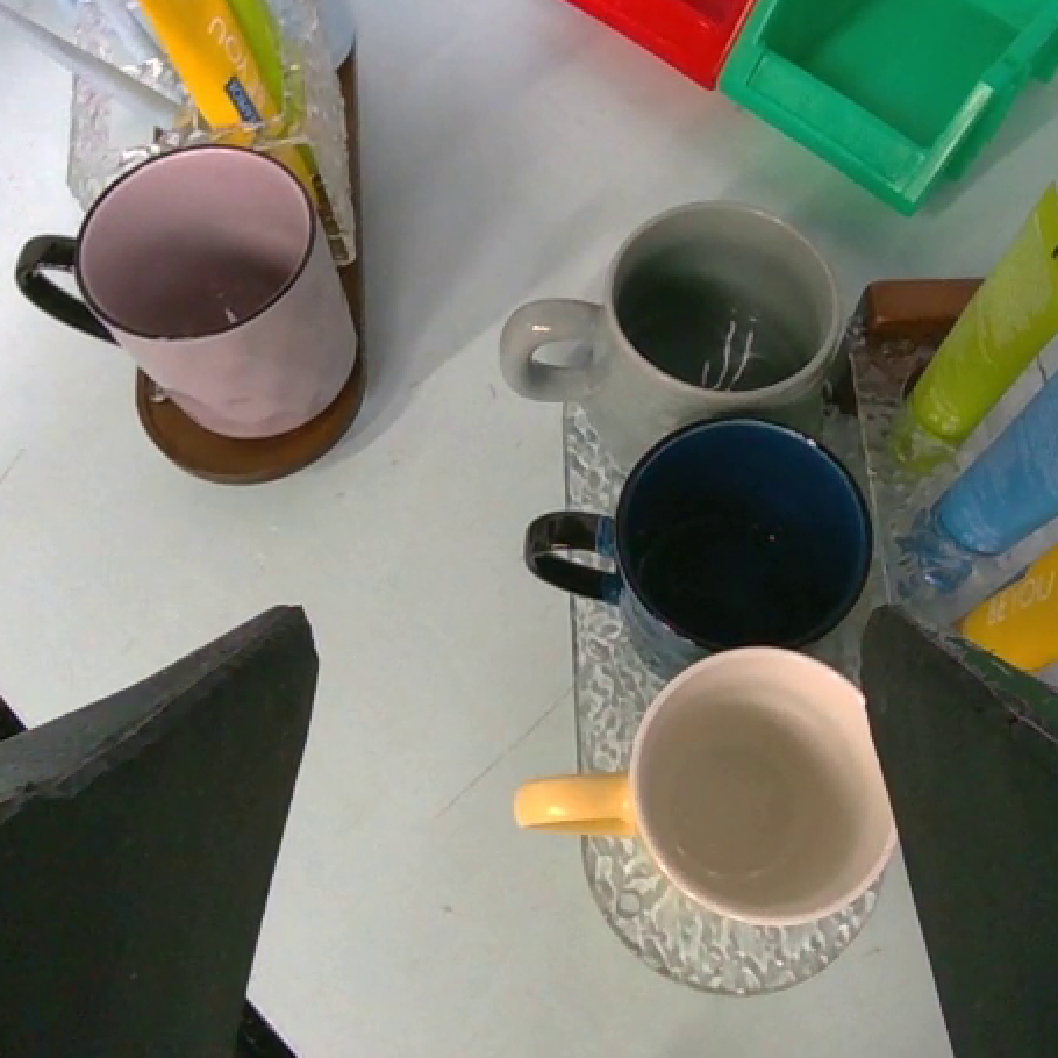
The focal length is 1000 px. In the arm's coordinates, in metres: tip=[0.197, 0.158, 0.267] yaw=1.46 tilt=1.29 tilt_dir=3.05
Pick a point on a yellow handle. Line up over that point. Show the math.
Yellow handle: at (575, 803)
Spot straight below the gripper: (611, 777)
Error right in the image ≈ -0.011 m
Error up in the image ≈ -0.007 m
Image right, in the arm's axes = (cos(yaw), sin(yaw)) = (cos(1.46), sin(1.46)) = (0.111, 0.994)
Image up, in the arm's axes = (-sin(yaw), cos(yaw)) = (-0.994, 0.111)
Move = error right × image right + error up × image up = -0.011 × (0.111, 0.994) + (-0.007) × (-0.994, 0.111) = (0.006, -0.012) m
New position = tip + move = (0.197, 0.158) + (0.006, -0.012) = (0.203, 0.146) m
Length of the move = √(0.006² + (-0.012)²) = 0.013 m
Lined up to begin with (within 0.02 m)? 0.013 < 0.02, so yes
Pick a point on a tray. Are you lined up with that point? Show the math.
Tray: at (733, 959)
Spot straight below the gripper: (611, 777)
Error right in the image ≈ 0.042 m
Error up in the image ≈ -0.052 m
Image right, in the arm's axes = (cos(yaw), sin(yaw)) = (cos(1.46), sin(1.46)) = (0.111, 0.994)
Image up, in the arm's axes = (-sin(yaw), cos(yaw)) = (-0.994, 0.111)
Move = error right × image right + error up × image up = 0.042 × (0.111, 0.994) + (-0.052) × (-0.994, 0.111) = (0.056, 0.036) m
New position = tip + move = (0.197, 0.158) + (0.056, 0.036) = (0.253, 0.194) m
Length of the move = √(0.056² + 0.036²) = 0.067 m
Lined up (within 0.02 m)? 0.067 ≥ 0.02, so no
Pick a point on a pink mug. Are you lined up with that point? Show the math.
Pink mug: at (198, 256)
Spot straight below the gripper: (611, 777)
Error right in the image ≈ -0.171 m
Error up in the image ≈ 0.213 m
Image right, in the arm's axes = (cos(yaw), sin(yaw)) = (cos(1.46), sin(1.46)) = (0.111, 0.994)
Image up, in the arm's axes = (-sin(yaw), cos(yaw)) = (-0.994, 0.111)
Move = error right × image right + error up × image up = -0.171 × (0.111, 0.994) + 0.213 × (-0.994, 0.111) = (-0.231, -0.146) m
New position = tip + move = (0.197, 0.158) + (-0.231, -0.146) = (-0.034, 0.012) m
Length of the move = √((-0.231)² + (-0.146)²) = 0.273 m
Lined up (within 0.02 m)? 0.273 ≥ 0.02, so no
